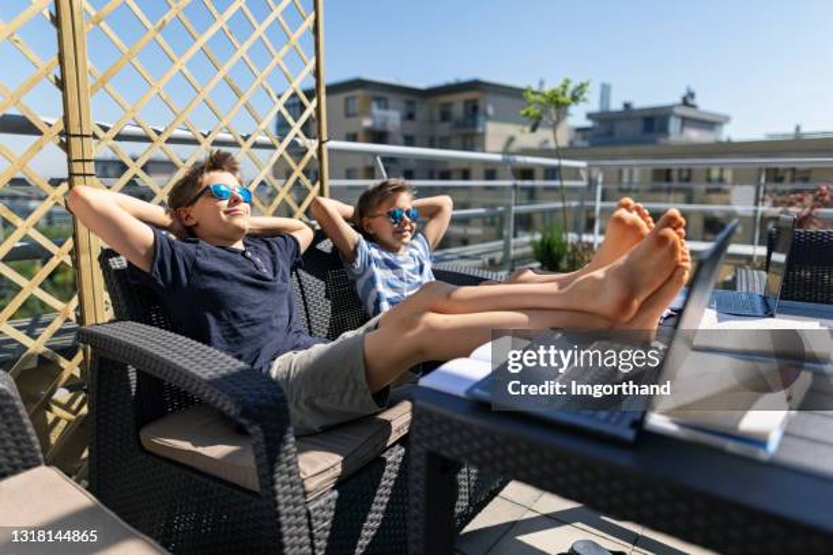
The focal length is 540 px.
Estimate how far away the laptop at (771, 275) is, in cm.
176.3
